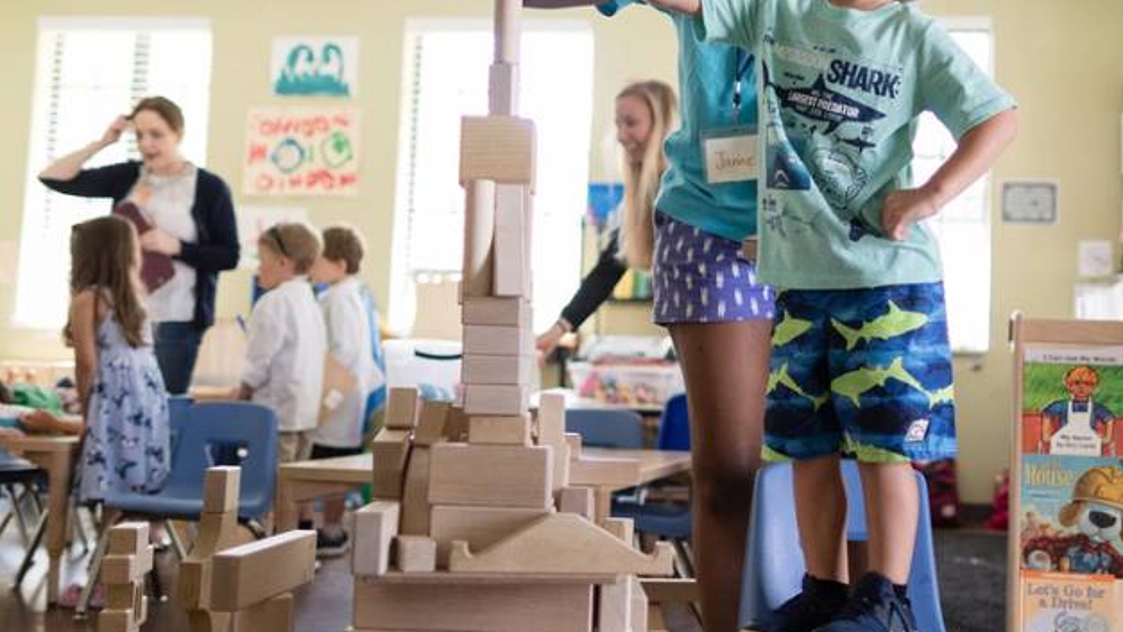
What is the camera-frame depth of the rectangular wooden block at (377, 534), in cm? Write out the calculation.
Edges: (377, 500), (370, 576)
Actual size across the view ≈ 6.9 cm
Apparent size = √((377 - 370)² + (576 - 500)²) = 76 px
Focal length ≈ 1380 px
Distance from the camera = focal length · actual size / apparent size = 1380 · 6.9 / 76 = 125.3 cm
